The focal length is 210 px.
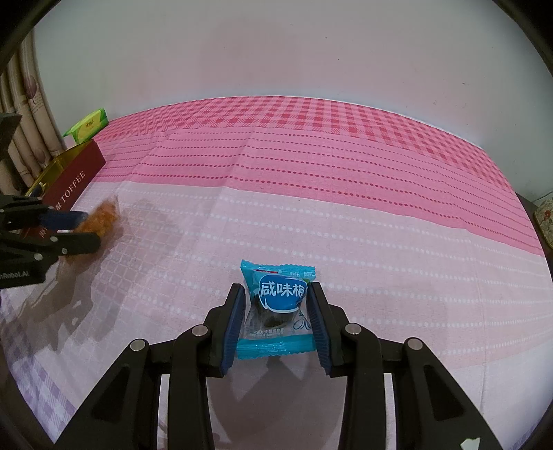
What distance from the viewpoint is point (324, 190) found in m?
0.18

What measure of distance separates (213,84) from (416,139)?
1.355ft

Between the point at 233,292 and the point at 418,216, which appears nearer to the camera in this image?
the point at 233,292

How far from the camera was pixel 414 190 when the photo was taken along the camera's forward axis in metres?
0.18

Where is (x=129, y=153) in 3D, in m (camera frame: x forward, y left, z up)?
(0.268, 0.237, 0.133)

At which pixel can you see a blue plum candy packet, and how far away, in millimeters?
[279, 300], 100 millimeters

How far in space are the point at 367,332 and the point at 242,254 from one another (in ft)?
0.33

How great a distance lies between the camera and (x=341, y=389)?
9.1 cm

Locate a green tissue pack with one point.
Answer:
[86, 125]

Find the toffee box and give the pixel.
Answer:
(73, 183)

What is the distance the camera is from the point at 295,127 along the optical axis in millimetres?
265

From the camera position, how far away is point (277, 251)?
0.486 ft

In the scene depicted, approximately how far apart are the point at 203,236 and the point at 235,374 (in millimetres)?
102

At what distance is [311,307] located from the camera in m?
0.10

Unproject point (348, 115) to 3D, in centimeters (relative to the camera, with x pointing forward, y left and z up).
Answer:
(29.8, -12.0, 19.7)

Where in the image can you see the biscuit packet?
[103,215]

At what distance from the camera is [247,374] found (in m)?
0.10

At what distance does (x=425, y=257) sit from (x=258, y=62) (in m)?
0.43

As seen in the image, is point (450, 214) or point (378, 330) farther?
point (450, 214)

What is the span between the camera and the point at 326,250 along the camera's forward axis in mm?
147
